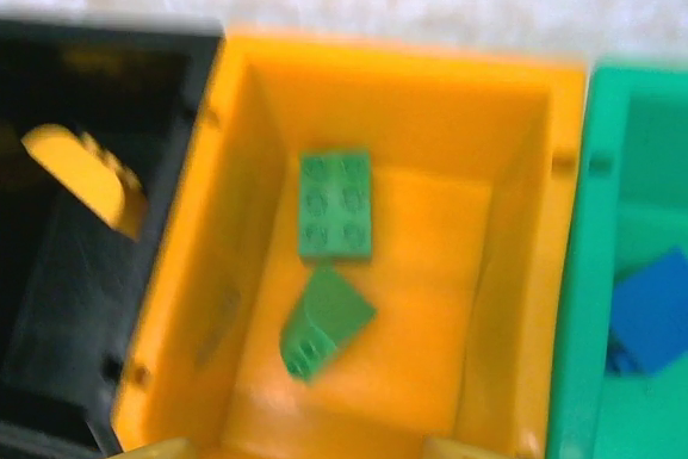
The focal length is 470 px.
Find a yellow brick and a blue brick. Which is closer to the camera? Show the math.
Yellow brick: pixel (86, 177), depth ≈ 21.4 cm
Blue brick: pixel (651, 312), depth ≈ 16.7 cm
Compare the depths: 16.7 < 21.4
Closer to the camera: blue brick
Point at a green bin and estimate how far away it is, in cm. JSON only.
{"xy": [593, 292], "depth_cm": 12.8}
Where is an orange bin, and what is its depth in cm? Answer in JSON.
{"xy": [390, 112], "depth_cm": 17.3}
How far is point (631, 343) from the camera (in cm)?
16.6
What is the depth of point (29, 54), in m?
0.19
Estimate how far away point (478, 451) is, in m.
0.08
